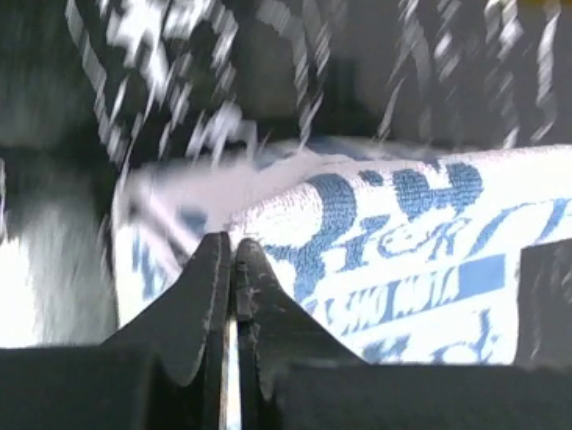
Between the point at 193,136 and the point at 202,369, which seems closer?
the point at 202,369

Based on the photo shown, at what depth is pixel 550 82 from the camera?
37.3 cm

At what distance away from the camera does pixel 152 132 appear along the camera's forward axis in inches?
8.84

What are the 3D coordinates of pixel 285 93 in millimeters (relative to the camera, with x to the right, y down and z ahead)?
(-1, -52, 258)

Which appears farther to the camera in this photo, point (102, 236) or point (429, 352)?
point (429, 352)

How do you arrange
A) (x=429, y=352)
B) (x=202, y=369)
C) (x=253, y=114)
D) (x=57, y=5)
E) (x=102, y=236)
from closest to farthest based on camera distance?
(x=202, y=369), (x=57, y=5), (x=102, y=236), (x=253, y=114), (x=429, y=352)

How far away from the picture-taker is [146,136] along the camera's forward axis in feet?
0.732

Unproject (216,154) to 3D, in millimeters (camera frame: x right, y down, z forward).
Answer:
(-28, -25, 243)

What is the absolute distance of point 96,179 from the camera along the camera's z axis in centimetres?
21.5

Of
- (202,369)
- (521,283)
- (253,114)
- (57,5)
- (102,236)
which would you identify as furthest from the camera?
(521,283)

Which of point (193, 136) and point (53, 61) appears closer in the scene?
point (53, 61)

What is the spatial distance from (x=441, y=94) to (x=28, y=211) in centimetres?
21.2

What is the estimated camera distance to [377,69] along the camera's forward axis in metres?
0.287

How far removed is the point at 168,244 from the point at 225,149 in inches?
1.79

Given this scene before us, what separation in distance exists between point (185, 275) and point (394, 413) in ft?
0.279

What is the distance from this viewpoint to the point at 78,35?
20.1 centimetres

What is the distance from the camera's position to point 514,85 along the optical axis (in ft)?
1.157

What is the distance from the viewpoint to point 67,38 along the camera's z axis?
0.653ft

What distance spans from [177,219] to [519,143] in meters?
0.229

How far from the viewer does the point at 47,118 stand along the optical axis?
20.0cm

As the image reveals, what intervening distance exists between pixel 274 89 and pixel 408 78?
0.266 ft

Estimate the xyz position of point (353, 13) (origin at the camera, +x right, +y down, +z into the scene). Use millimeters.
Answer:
(30, -91, 272)

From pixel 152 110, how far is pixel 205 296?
0.444 feet
